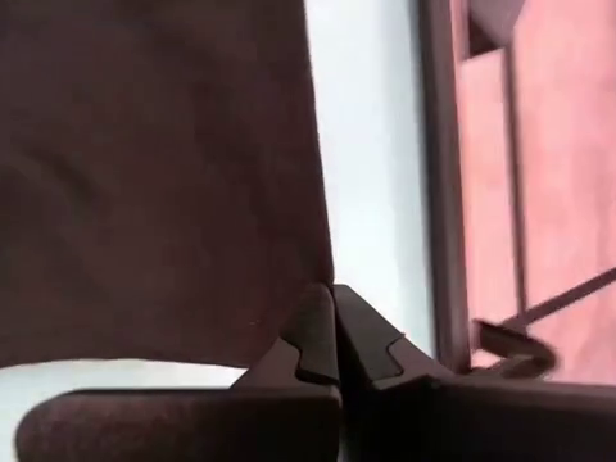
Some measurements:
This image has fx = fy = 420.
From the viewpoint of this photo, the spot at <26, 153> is 0.17 metres away.
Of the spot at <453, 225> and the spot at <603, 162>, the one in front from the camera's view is the spot at <453, 225>.
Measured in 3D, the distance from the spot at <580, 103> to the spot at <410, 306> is 2.01 metres.
